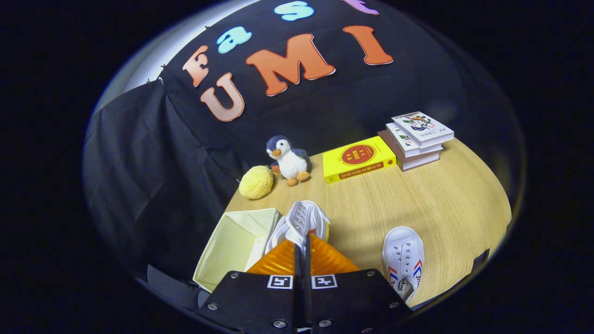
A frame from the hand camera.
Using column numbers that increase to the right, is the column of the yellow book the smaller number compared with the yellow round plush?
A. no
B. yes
A
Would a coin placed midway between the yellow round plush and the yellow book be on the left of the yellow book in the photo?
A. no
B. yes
B
